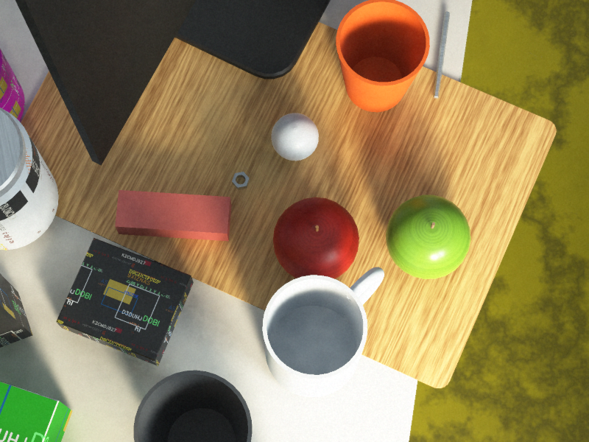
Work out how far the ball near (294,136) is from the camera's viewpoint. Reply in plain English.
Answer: Maybe 1072 mm.
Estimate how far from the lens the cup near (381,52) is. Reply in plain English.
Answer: It's 1120 mm away.
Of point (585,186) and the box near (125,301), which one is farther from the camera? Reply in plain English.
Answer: Looks like point (585,186).
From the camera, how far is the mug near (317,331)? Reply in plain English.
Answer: Looks like 1065 mm.
